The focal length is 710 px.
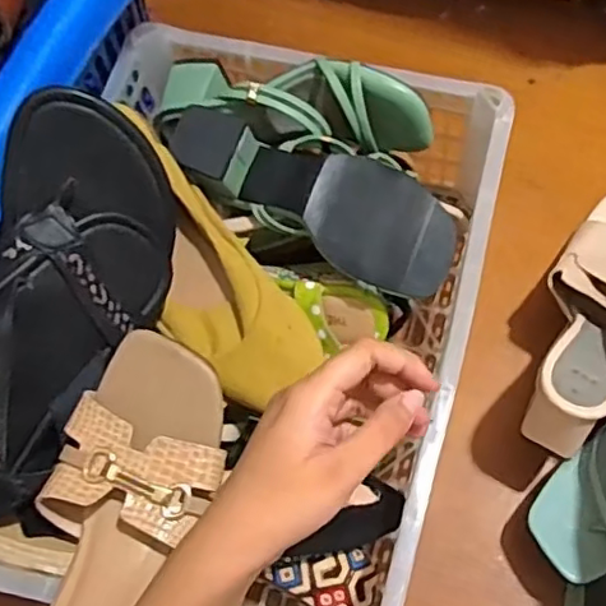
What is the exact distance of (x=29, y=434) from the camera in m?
0.481

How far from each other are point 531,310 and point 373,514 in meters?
0.251

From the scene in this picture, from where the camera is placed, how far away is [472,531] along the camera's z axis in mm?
557

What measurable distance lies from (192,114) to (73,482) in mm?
281

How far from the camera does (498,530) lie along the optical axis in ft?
1.818

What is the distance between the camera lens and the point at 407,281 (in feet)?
1.674

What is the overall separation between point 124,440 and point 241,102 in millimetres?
292

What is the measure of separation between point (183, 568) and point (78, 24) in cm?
39.4

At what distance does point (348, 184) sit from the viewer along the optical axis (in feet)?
1.722

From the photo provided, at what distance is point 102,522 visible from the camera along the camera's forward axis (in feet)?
1.469

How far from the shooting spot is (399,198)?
0.514 m

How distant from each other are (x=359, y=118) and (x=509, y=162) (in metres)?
0.202

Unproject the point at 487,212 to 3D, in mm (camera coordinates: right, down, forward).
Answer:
(141, -66, 527)

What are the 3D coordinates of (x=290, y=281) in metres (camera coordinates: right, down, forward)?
(-0.005, -0.013, 0.557)

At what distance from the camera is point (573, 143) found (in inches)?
27.88

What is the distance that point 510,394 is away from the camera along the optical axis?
60.0 cm

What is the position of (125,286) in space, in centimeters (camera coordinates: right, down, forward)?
(-11.2, -0.7, 49.8)

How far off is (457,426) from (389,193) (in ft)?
0.707
